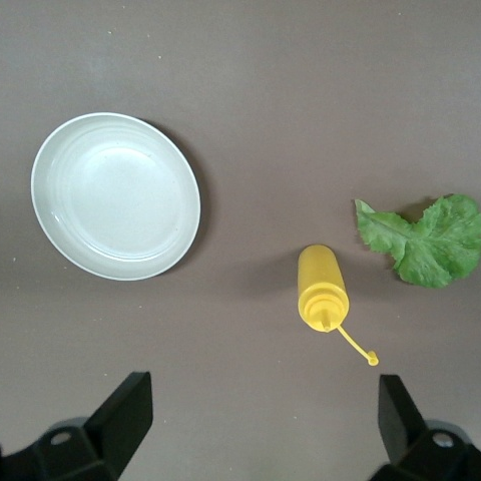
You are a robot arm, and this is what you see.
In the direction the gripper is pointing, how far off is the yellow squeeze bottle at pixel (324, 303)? About 7.2 inches.
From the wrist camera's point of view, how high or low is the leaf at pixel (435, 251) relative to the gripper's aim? Up: 0.5 inches.
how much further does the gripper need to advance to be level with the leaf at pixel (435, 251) About 12.4 inches.
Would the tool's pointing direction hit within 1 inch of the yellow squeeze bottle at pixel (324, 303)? Nope.
